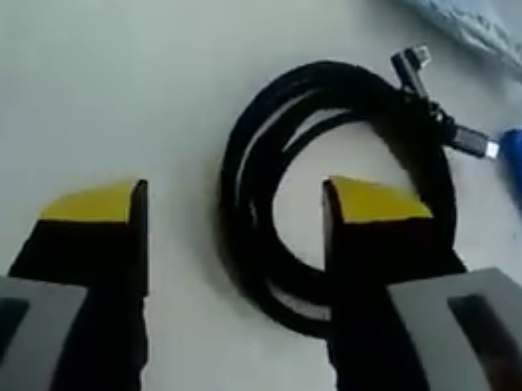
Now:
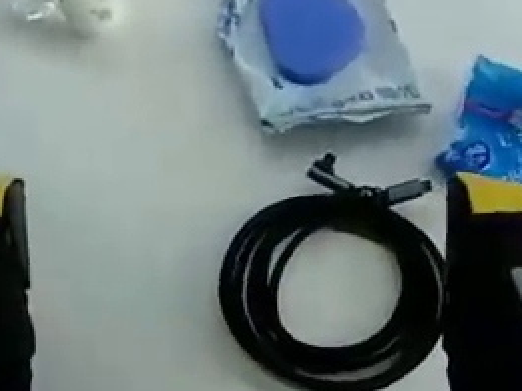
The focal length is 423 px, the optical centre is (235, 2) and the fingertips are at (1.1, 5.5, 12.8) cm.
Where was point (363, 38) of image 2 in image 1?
out of view
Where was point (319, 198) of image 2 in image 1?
[387, 89]
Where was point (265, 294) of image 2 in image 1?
[274, 162]
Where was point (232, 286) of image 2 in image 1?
[244, 133]
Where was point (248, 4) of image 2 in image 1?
out of view
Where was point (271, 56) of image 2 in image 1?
out of view
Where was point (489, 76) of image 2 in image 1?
out of view
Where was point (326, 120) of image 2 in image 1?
[439, 17]
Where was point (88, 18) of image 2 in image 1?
out of view
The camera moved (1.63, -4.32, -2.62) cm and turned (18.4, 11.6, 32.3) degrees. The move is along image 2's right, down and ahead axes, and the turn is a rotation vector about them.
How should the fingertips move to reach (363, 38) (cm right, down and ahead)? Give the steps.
Match in image 1: out of view, so can't triangulate
Depth ≈ 29.5 cm
Right of the camera ≈ 9.3 cm
Down from the camera ≈ 2.6 cm
Offset = (right, down, depth) - fingertips = (9.3, 2.6, 29.5) - (1.1, 5.5, 12.8) = (8.2, -2.9, 16.7) cm
Between the fingers? no
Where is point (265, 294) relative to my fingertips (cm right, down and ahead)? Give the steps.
Match in image 1: (274, 162)
Lens distortion: large, but it mostly cancels out here
Corrected for the turn = (274, 162) rotated by (-18.4, -11.6, -32.3) degrees = (326, 300)
Shift in x = 326 - 265 = 61 px
Pixels from centre = 326 - 235 = 91 px
Depth = (focal length · move right - pixels from centre · move ahead) / shift = (423 · 1.63 - 91 · (-2.62)) / 61 = (689.49 - (-238.42)) / 61 = 927.91 / 61 = 15.2 cm
Right of the camera ≈ 1.3 cm
Down from the camera ≈ 12.7 cm
Offset = (right, down, depth) - fingertips = (1.3, 12.7, 15.2) - (1.1, 5.5, 12.8) = (0.2, 7.2, 2.4) cm
Between the fingers? no
